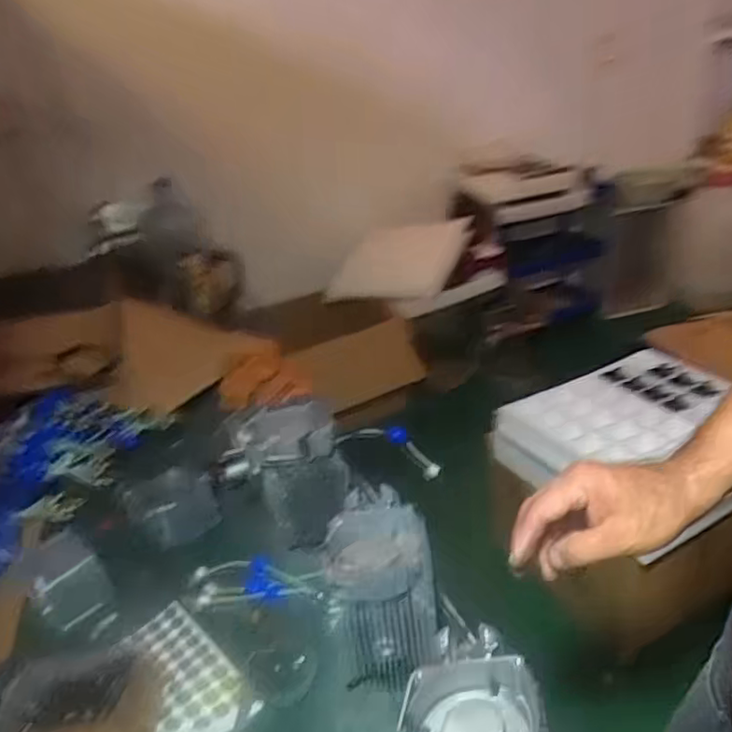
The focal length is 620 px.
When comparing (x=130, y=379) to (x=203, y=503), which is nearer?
(x=203, y=503)

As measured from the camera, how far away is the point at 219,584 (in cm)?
93.2

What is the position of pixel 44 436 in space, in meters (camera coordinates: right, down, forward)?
(-0.628, 0.149, 1.316)

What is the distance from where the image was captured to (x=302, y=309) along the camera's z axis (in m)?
2.591

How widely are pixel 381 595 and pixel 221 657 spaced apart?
11.70 inches

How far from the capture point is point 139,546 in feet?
3.388

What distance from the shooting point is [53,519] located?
112.3 centimetres

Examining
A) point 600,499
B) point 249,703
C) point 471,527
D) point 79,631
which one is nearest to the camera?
point 600,499

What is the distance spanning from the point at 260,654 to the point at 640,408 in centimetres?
107.9

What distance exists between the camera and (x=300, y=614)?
2.848 feet

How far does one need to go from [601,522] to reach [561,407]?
43.94 inches

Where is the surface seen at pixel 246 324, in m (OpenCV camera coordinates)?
(-0.447, -0.147, 2.517)

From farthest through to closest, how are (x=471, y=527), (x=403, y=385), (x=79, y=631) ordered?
(x=403, y=385) → (x=471, y=527) → (x=79, y=631)

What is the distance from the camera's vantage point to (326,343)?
2634 millimetres

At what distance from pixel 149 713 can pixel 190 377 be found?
106.5 cm

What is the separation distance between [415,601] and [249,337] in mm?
1239

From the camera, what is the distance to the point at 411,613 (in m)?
0.682

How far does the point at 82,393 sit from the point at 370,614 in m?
1.165

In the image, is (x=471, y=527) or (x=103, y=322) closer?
(x=103, y=322)

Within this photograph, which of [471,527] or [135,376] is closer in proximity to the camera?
[135,376]

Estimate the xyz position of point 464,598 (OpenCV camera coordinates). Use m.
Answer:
(0.281, 0.669, 1.691)

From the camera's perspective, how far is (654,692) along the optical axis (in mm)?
1500

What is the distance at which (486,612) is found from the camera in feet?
5.462
